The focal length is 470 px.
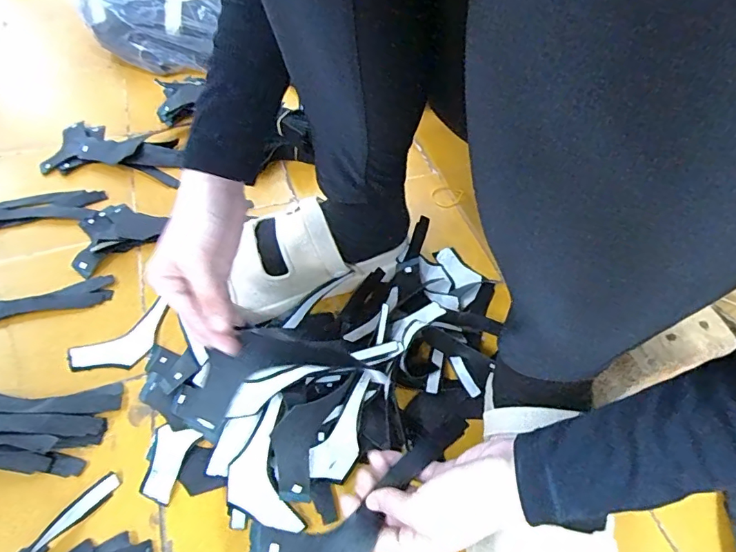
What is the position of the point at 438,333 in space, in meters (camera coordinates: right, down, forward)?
(0.075, 0.061, 0.506)

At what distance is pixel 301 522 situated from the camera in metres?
0.396

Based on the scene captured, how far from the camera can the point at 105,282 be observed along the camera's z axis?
52.9 cm

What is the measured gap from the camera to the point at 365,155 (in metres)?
0.360

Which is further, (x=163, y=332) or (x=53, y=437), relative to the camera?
(x=163, y=332)

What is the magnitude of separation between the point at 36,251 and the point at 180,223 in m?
0.336

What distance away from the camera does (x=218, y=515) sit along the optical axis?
399 millimetres

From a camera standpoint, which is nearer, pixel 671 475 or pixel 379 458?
pixel 671 475

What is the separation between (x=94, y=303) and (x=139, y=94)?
0.386m

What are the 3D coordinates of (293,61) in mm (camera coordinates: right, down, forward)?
(-49, -141, 309)

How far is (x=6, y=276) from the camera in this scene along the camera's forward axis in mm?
531

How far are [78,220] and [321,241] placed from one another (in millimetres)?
340

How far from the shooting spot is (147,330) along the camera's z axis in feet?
1.629

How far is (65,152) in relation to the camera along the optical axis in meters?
0.644

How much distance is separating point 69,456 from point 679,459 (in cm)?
46.2

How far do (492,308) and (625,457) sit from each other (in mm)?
301

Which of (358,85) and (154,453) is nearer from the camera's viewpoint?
(358,85)

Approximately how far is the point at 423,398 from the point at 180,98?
1.833 feet

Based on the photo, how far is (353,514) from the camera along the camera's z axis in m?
0.334

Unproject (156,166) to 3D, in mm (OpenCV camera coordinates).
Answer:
(-289, -149, 643)

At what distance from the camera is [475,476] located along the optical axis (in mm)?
293

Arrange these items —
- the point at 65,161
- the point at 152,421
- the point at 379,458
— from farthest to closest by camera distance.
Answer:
the point at 65,161
the point at 152,421
the point at 379,458

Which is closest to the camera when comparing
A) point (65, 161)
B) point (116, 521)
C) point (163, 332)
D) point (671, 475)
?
point (671, 475)
